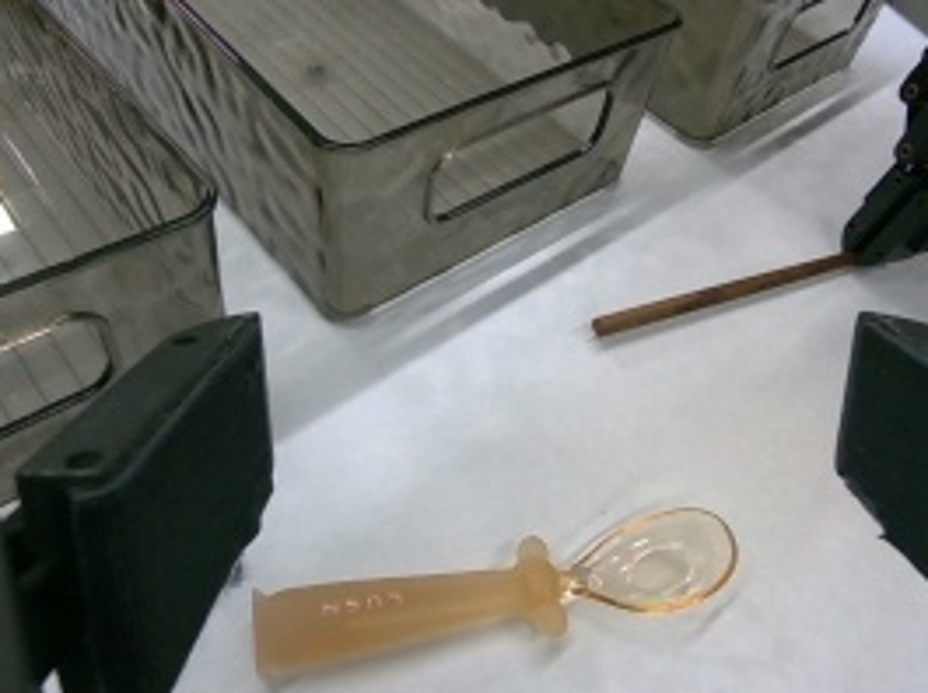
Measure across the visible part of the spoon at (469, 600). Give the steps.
Actual size ≈ 13.5 cm
Edges: (256, 643), (733, 548)
Size in pixels = √((733 - 256)² + (643 - 548)²) = 486 px
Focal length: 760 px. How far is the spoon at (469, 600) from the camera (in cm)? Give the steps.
Distance from the camera = focal length · actual size / size in pixels = 760 · 13.5 / 486 = 21.1 cm
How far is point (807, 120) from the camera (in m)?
0.386
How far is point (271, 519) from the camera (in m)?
0.210
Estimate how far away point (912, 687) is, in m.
0.206
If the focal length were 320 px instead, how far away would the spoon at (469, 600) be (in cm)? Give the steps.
Distance from the camera = focal length · actual size / size in pixels = 320 · 13.5 / 486 = 8.9 cm
